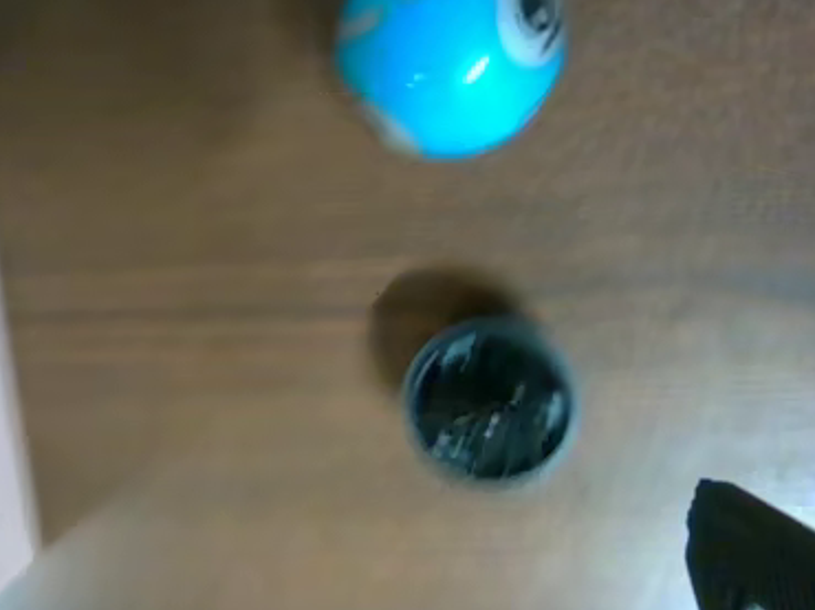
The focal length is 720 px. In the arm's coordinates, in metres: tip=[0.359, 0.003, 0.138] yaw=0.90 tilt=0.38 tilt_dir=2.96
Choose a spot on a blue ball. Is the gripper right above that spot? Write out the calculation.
Blue ball: pixel (452, 9)
Spot straight below the gripper: (386, 331)
Offset right in the image ≈ 0.019 m
Offset up in the image ≈ 0.089 m
Image right, in the arm's axes = (cos(yaw), sin(yaw)) = (cos(0.90), sin(0.90)) = (0.622, 0.783)
Image up, in the arm's axes = (-sin(yaw), cos(yaw)) = (-0.783, 0.622)
Move = offset right × image right + offset up × image up = 0.019 × (0.622, 0.783) + 0.089 × (-0.783, 0.622) = (-0.058, 0.070) m
New position = tip + move = (0.359, 0.003) + (-0.058, 0.070) = (0.301, 0.073) m
Length of the move = √((-0.058)² + 0.070²) = 0.091 m
Lined up (within 0.02 m)? 0.091 ≥ 0.02, so no
